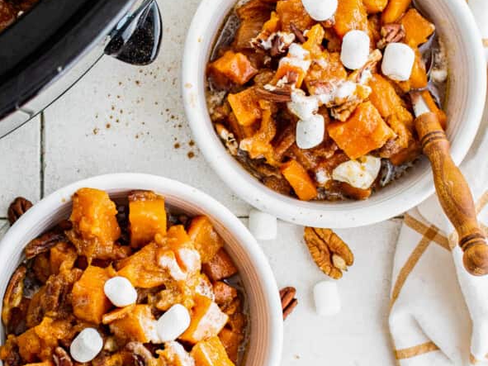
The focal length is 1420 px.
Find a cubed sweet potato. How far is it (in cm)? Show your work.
Position in the image: (360, 131)
Opposite edges: (334, 140), (385, 123)
Apparent size = √((385 − 334)² + (140 − 123)²) = 54 px
Real size ≈ 2.2 cm
Distance = focal length × real size / apparent size = 1420 × 2.2 / 54 = 57.9 cm
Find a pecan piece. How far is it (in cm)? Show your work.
Position in the image: (12, 293)
Opposite edges: (5, 326), (22, 264)
Apparent size = √((22 − 5)² + (326 − 264)²) = 64 px
Real size ≈ 2.7 cm
Distance = focal length × real size / apparent size = 1420 × 2.7 / 64 = 59.9 cm
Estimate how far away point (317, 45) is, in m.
0.580
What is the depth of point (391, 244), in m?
0.637
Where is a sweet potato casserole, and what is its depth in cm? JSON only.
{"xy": [126, 325], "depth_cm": 57.2}
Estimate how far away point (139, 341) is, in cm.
57.0
